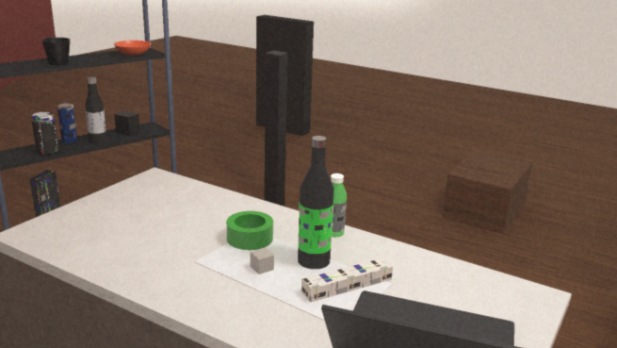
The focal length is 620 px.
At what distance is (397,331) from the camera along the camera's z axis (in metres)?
0.960

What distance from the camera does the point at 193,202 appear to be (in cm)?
171.0

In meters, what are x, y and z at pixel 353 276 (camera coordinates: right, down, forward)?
(0.096, 0.218, 1.314)

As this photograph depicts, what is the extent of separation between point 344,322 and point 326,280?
0.307 m

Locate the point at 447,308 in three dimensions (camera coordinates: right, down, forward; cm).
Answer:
(28.4, 27.4, 125.6)

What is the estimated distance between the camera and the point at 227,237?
1498 mm

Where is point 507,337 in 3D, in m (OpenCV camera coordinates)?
(0.379, 0.311, 1.176)

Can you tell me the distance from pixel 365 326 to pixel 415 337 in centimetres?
8.1

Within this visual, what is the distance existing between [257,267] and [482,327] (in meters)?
0.492

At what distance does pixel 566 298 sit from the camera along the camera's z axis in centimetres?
133.0

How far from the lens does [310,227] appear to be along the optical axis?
4.474 feet

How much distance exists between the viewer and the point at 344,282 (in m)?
1.306

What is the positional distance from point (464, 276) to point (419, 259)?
11.5 cm

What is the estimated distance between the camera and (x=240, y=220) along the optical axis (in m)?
1.537

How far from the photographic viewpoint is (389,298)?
1.283m

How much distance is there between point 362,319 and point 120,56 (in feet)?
5.140

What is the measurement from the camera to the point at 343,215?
153.6 centimetres
